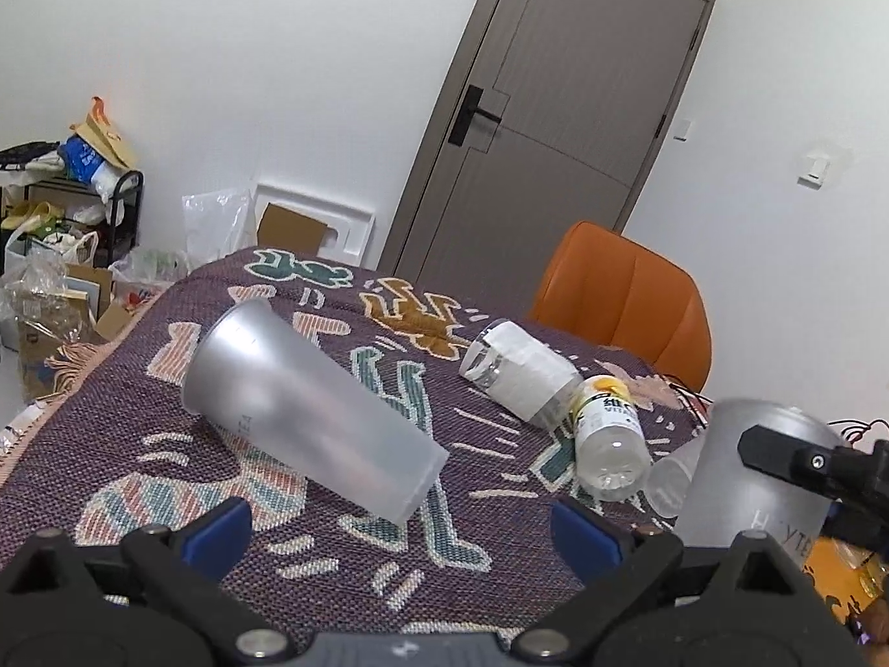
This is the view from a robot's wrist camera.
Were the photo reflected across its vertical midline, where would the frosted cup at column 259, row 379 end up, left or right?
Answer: Right.
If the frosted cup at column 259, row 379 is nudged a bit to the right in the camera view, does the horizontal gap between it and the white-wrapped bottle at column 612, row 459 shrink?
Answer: Yes.
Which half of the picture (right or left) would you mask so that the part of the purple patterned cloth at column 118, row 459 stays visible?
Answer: Right.
